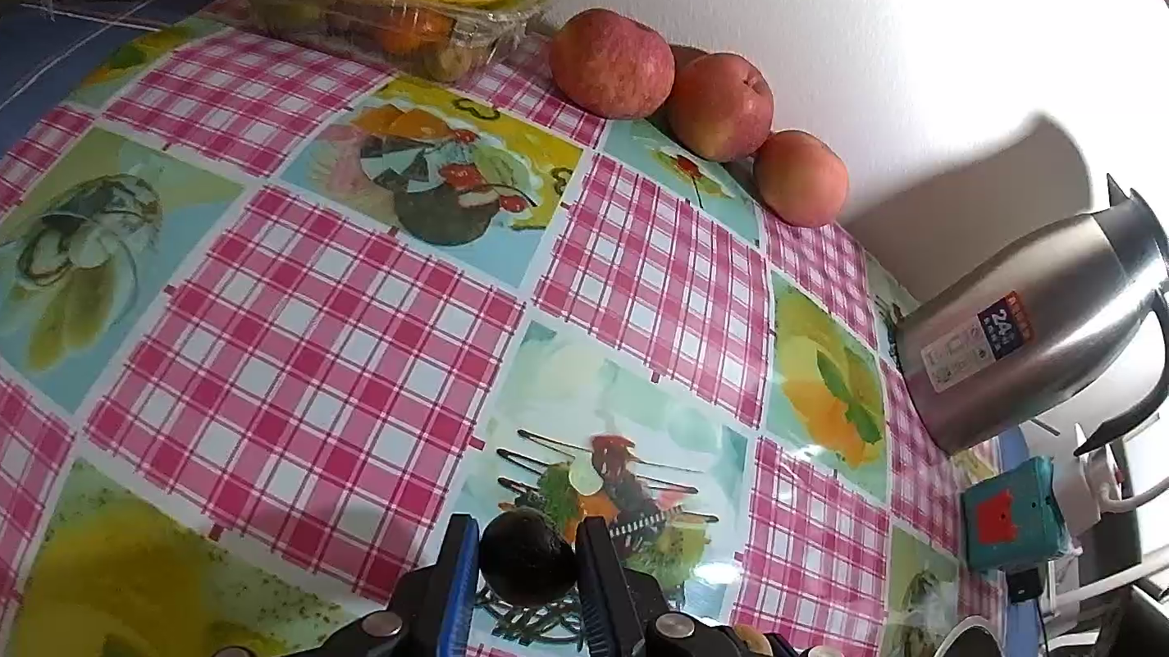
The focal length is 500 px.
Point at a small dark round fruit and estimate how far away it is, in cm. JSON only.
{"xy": [528, 564], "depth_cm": 11.1}
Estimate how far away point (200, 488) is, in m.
0.128
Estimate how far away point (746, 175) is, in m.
0.313
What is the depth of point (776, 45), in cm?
25.5
